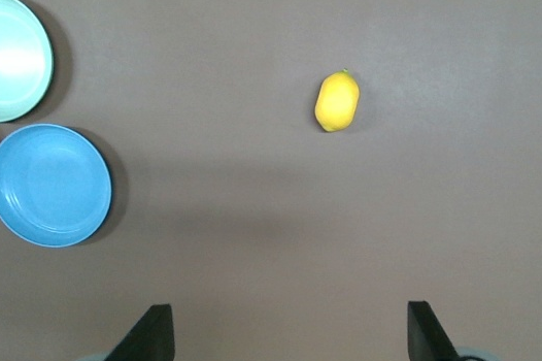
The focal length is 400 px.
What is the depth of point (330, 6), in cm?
59.5
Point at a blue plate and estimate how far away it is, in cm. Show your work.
Location: (51, 186)
Endpoints: (50, 124), (50, 247)
Size in pixels = 247 - 124 = 123 px
True size ≈ 19.8 cm
Depth = focal length * true size / size in pixels = 400 * 19.8 / 123 = 64.4 cm
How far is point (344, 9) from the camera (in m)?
0.595
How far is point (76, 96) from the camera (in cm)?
62.8
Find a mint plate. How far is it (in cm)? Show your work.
Location: (15, 55)
Endpoints: (19, 0), (19, 117)
Size in pixels = 117 - 0 = 117 px
True size ≈ 17.1 cm
Depth = focal length * true size / size in pixels = 400 * 17.1 / 117 = 58.5 cm
